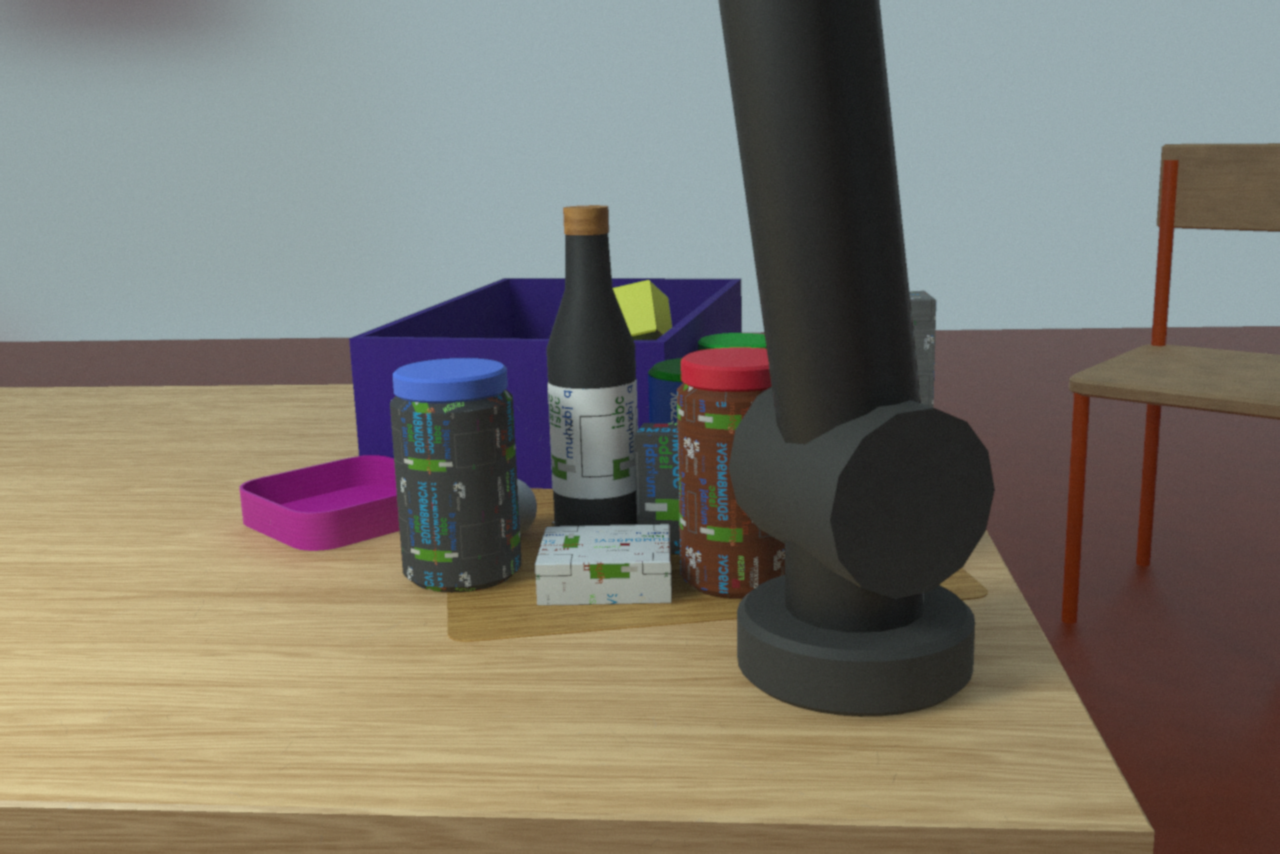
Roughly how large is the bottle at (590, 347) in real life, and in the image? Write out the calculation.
Real size ≈ 21.2 cm
Edges: (586, 205), (596, 525)
Apparent size = √((596 − 586)² + (525 − 205)²) = 320 px
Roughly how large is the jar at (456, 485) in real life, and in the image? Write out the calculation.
Real size ≈ 14.5 cm
Edges: (448, 359), (463, 591)
Apparent size = √((463 − 448)² + (591 − 359)²) = 232 px
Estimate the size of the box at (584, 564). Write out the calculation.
Real size ≈ 8.2 cm
Edges: (535, 566), (670, 563)
Apparent size = √((670 − 535)² + (566 − 563)²) = 135 px
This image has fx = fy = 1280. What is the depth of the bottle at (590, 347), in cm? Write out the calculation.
Distance from the camera = focal length × real size ÷ apparent size = 1280 × 21.2 ÷ 320 = 84.8 cm
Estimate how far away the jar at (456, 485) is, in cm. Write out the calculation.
Distance from the camera = focal length × real size ÷ apparent size = 1280 × 14.5 ÷ 232 = 80.0 cm
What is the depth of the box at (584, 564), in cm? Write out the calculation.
Distance from the camera = focal length × real size ÷ apparent size = 1280 × 8.2 ÷ 135 = 77.7 cm
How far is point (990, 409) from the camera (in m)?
4.021
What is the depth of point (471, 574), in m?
0.797
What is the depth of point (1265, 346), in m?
4.908
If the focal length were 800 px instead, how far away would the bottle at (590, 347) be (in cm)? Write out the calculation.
Distance from the camera = focal length × real size ÷ apparent size = 800 × 21.2 ÷ 320 = 53.0 cm
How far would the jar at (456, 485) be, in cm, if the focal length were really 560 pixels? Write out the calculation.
Distance from the camera = focal length × real size ÷ apparent size = 560 × 14.5 ÷ 232 = 35.0 cm
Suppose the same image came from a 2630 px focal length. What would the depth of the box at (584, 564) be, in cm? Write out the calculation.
Distance from the camera = focal length × real size ÷ apparent size = 2630 × 8.2 ÷ 135 = 159.7 cm
